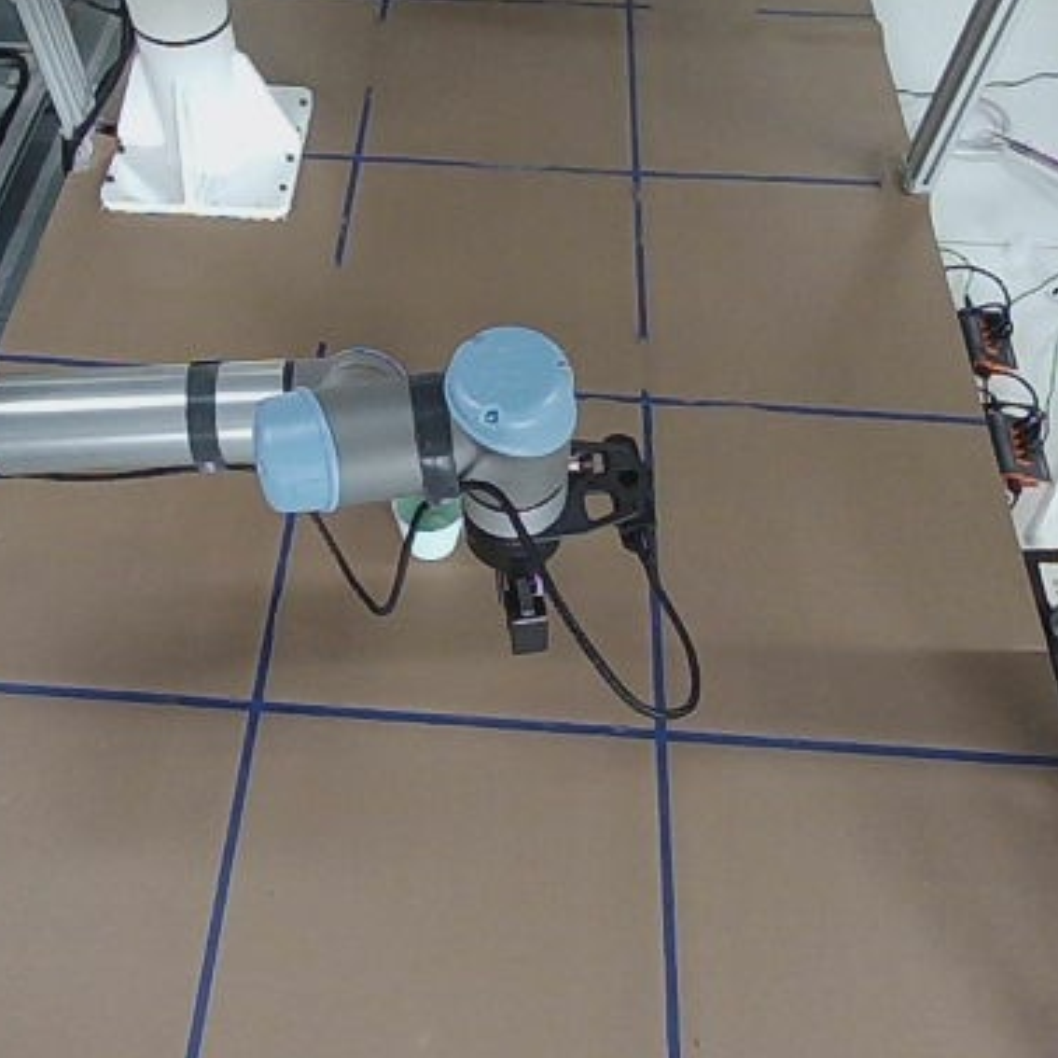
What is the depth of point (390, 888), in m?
0.930
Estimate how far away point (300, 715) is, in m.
1.019
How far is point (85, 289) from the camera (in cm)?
134.1
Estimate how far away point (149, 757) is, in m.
0.995
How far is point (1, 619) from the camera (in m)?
1.076
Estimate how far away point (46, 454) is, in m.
0.730
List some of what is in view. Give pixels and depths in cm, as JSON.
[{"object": "aluminium frame post", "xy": [1011, 1], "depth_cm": 118.5}]
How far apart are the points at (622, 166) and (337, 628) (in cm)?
79.2
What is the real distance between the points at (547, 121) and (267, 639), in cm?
87.7
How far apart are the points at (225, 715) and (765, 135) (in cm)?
110.3
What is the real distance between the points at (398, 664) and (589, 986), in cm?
33.5
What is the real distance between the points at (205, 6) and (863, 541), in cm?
98.3
